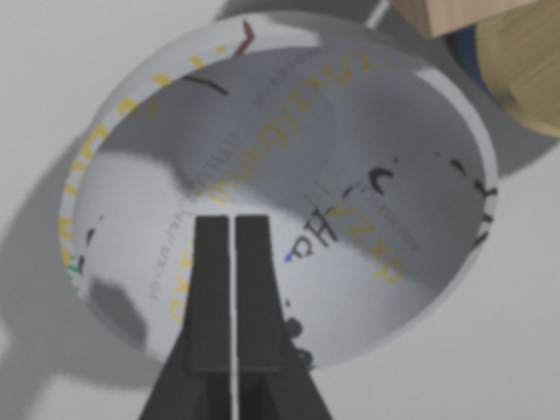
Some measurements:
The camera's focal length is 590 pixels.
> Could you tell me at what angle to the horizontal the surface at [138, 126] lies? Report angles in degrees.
about 46 deg
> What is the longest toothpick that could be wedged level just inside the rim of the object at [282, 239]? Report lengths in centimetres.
about 11 cm
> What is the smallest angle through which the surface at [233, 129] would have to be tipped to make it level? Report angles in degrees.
about 0 deg
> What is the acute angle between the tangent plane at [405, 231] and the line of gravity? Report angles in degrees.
about 23 deg
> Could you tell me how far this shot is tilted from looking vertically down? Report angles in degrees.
about 40 deg
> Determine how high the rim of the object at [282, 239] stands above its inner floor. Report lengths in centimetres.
about 5 cm
